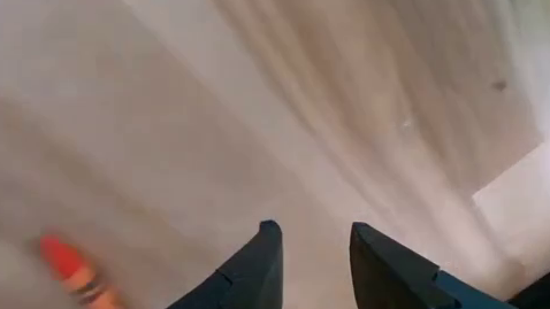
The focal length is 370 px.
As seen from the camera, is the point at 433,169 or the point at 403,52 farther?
the point at 433,169

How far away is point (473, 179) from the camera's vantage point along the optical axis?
13.8 centimetres

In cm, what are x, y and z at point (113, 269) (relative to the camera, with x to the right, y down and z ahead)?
(-5.1, 3.6, 11.6)

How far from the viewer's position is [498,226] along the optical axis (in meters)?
0.15

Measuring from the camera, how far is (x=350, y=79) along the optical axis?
4.17 inches

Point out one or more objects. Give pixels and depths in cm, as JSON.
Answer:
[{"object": "orange crayon", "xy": [78, 272], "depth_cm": 11.4}]

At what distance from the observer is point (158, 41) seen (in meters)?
0.09

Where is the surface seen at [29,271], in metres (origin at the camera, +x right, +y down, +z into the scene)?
(-0.072, 0.035, 0.109)

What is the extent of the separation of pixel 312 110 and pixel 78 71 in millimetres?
60

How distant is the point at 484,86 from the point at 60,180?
12.9cm

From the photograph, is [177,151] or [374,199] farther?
[374,199]

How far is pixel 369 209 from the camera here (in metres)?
0.13

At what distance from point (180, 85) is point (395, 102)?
0.206 ft

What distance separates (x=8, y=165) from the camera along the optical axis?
0.308ft

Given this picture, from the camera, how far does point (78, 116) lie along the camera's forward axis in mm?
93

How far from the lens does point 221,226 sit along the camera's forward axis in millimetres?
119

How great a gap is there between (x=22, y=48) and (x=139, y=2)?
1.07 inches
